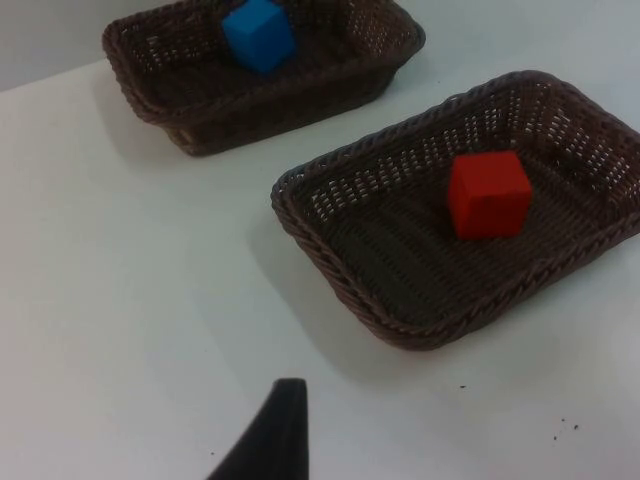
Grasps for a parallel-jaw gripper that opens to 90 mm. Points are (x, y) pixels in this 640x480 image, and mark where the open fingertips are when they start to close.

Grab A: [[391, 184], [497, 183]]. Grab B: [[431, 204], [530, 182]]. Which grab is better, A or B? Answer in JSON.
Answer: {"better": "B", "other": "finger_hits_object"}

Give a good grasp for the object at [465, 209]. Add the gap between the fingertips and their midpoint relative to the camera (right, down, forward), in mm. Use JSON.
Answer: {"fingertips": [[437, 195], [534, 206]], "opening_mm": 78, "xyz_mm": [133, -42, 506]}

